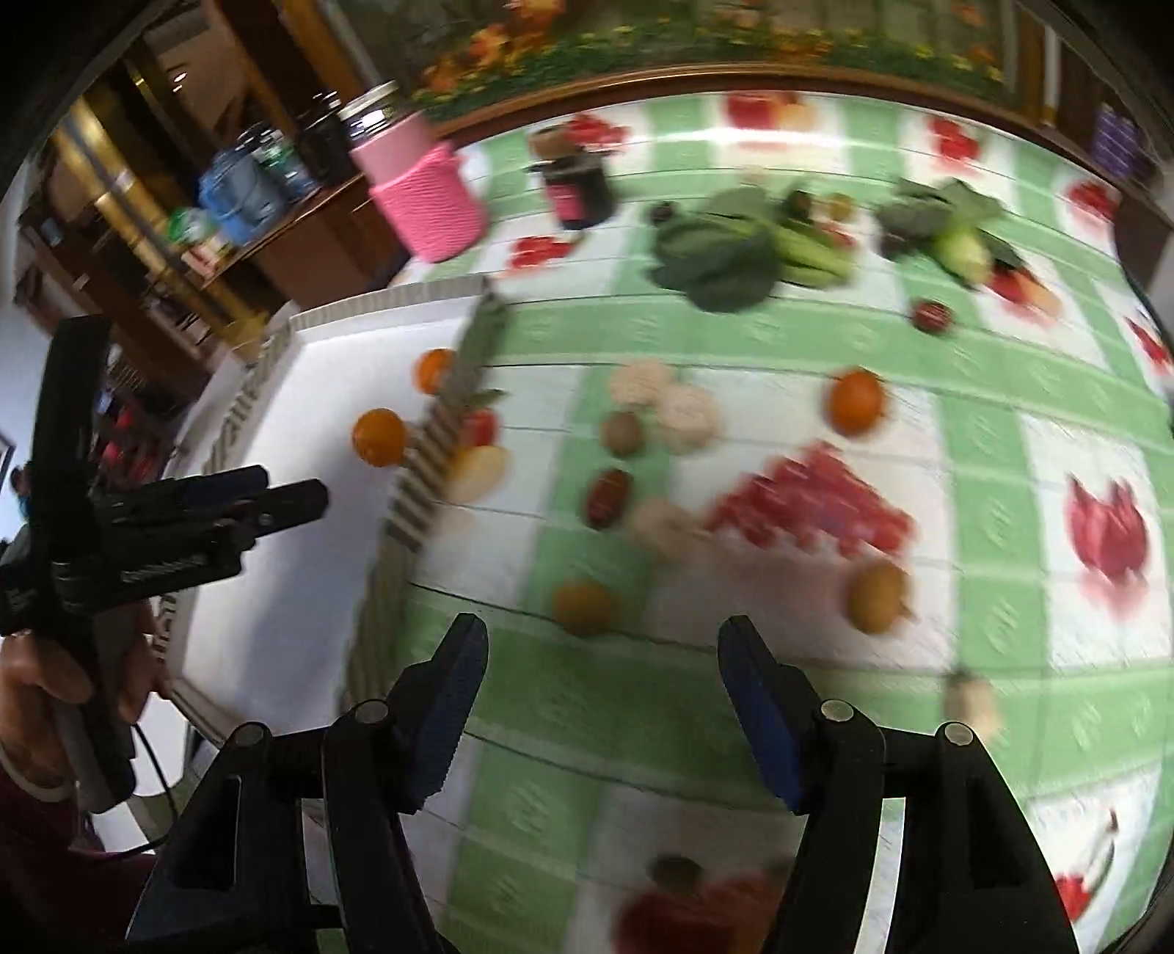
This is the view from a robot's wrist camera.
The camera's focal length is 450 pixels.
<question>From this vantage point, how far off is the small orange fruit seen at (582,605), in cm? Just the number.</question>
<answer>17.2</answer>
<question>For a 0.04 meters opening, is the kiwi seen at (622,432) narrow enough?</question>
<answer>Yes</answer>
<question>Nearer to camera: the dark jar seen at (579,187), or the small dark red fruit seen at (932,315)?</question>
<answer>small dark red fruit</answer>
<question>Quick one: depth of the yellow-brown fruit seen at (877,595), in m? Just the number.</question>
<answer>0.138</answer>
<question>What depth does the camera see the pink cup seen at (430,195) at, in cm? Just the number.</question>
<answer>29.5</answer>
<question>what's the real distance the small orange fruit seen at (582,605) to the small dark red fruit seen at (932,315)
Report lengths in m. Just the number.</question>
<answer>0.244</answer>
